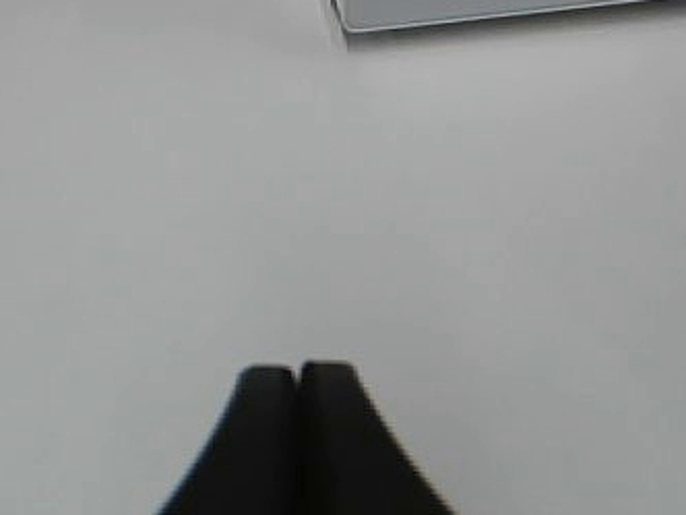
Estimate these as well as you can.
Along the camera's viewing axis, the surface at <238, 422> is 4.0 in out.
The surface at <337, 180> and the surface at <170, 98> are 4.1 in apart.
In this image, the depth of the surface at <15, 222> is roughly 18.4 in.
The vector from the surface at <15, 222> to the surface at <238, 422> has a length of 15.5 in.
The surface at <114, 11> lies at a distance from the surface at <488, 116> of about 8.6 in.
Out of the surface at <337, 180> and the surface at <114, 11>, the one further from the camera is the surface at <114, 11>.
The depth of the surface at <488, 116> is 20.0 in.
